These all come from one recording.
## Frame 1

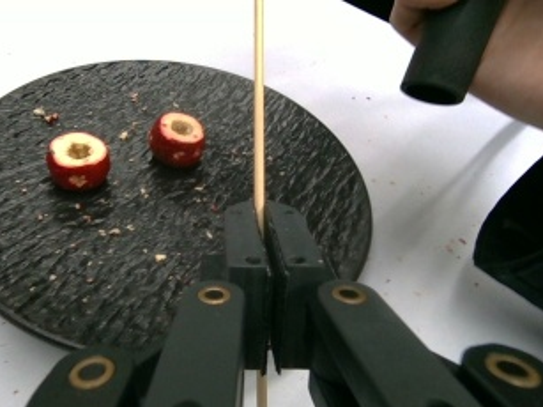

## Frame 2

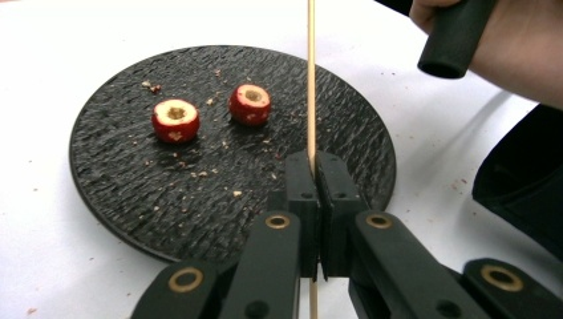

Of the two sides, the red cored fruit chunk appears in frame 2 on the left.
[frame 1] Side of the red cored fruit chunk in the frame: left.
